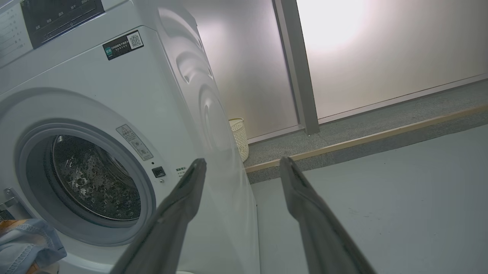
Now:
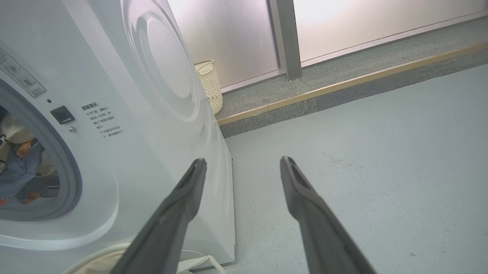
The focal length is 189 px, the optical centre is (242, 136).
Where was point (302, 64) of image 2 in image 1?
[320, 121]
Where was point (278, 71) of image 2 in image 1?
[298, 126]
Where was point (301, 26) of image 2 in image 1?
[317, 89]
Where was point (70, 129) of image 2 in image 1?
[160, 181]
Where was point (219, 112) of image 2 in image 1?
[245, 160]
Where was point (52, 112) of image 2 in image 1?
[152, 169]
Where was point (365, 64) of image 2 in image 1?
[378, 123]
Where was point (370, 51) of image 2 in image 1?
[383, 110]
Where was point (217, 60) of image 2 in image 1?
[245, 118]
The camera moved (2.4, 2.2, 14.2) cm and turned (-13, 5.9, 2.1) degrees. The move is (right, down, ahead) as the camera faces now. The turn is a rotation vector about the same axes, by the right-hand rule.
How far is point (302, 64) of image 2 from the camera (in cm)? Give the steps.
Match in image 1: (320, 121)
Lens distortion: small
Without the rotation = (320, 121) rotated by (13, -5.9, -2.1) degrees = (300, 75)
Parallax in y = 75 - 64 = 11 px
Pixels from centre = 75 - 136 = -61 px
Depth = (focal length * move down - pixels from centre * move ahead) / parallax = (189 * 2.2 - (-61) * 14.2) / 11 = (415.8 - (-866.2)) / 11 = 1282 / 11 = 116.5 cm
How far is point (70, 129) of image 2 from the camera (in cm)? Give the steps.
Match in image 1: (160, 181)
Lens distortion: too large to triangulate
Depth ~ 25.9 cm
